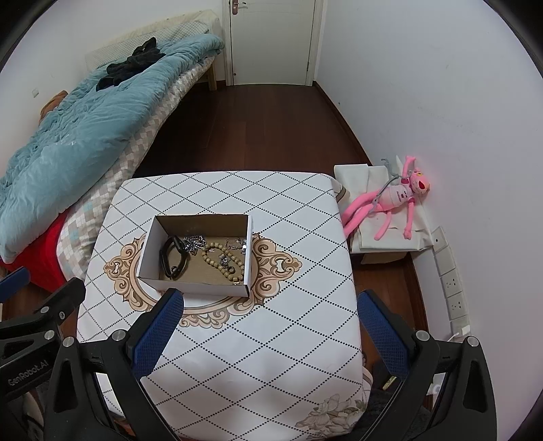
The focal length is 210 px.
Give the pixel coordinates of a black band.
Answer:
(175, 260)

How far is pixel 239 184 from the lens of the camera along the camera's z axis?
1.526 ft

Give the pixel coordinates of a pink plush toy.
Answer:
(390, 200)

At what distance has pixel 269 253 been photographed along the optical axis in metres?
0.380

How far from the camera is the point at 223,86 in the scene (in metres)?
1.802

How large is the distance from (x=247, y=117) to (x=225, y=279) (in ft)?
4.700

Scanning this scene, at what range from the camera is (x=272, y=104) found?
155.5 cm

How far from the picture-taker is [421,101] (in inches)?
21.42

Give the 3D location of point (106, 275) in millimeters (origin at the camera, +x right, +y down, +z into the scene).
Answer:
(-343, 95, 335)

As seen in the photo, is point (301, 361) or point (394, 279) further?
point (394, 279)

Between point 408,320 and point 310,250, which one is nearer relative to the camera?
point 310,250

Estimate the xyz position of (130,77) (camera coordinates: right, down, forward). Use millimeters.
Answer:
(-902, -994, 846)

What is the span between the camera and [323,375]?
26.8cm

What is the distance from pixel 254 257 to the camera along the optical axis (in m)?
0.374

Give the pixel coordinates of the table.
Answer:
(272, 339)

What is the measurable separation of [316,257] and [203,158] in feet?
3.396

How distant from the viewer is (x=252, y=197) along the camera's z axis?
1.462 ft

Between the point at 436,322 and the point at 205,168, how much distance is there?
136.0 cm

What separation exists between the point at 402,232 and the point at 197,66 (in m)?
1.559

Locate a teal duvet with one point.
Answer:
[75, 136]

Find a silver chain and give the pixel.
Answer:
(194, 243)

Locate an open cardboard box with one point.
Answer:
[190, 287]

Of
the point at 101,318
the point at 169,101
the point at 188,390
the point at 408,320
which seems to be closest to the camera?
the point at 188,390
